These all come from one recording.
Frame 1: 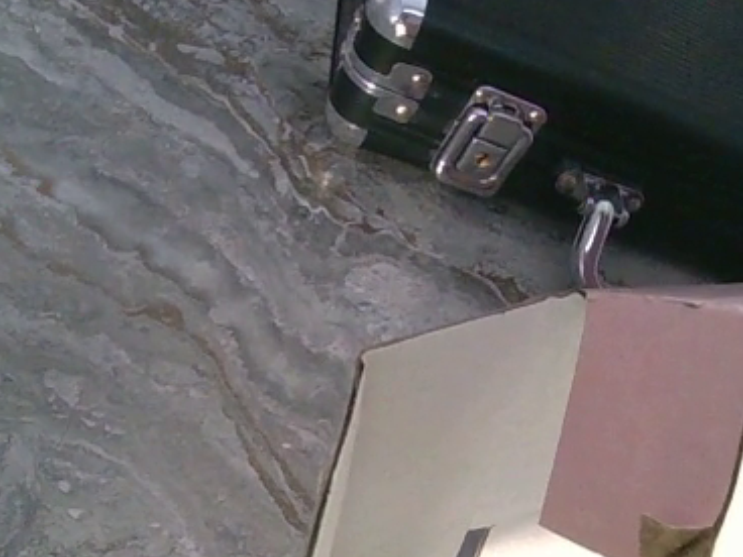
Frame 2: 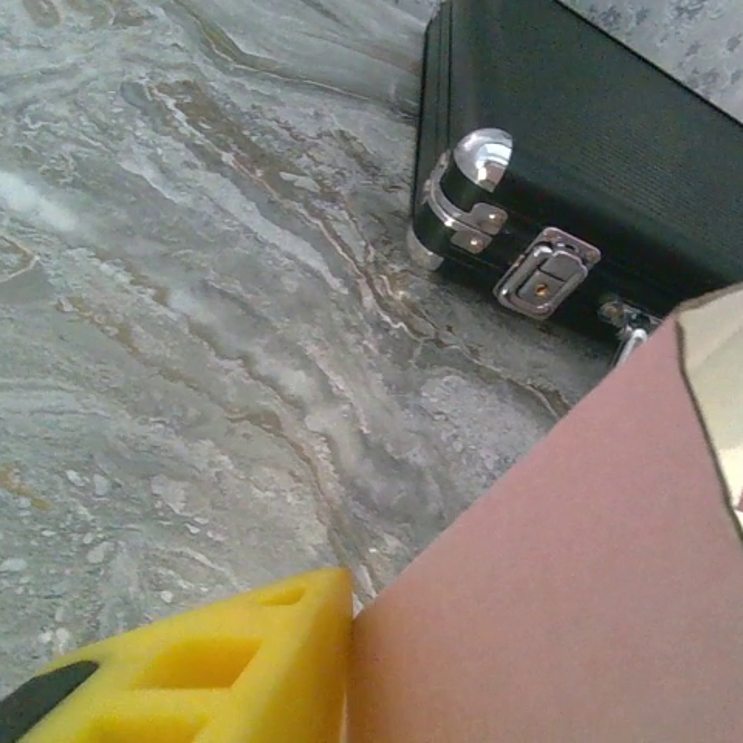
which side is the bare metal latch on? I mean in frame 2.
right
